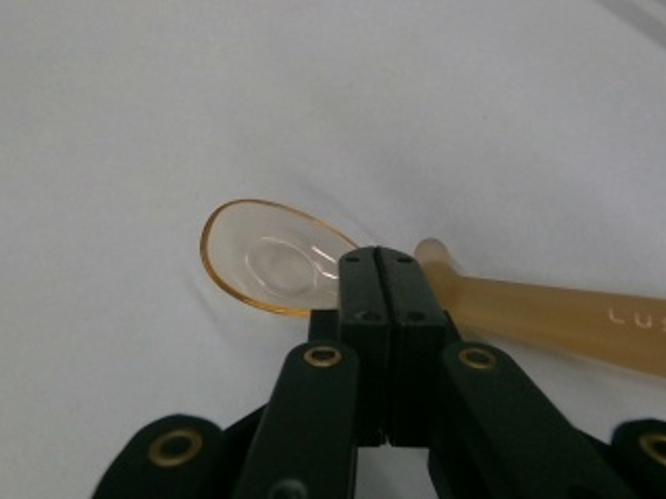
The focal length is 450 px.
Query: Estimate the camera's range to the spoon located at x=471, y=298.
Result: The depth is 0.094 m.
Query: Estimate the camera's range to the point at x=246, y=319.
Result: The depth is 0.113 m.
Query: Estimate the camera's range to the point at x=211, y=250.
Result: The depth is 0.120 m.
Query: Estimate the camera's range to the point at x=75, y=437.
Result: The depth is 0.103 m.
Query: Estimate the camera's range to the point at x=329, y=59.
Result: The depth is 0.145 m.
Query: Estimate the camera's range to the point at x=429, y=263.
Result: The depth is 0.115 m.
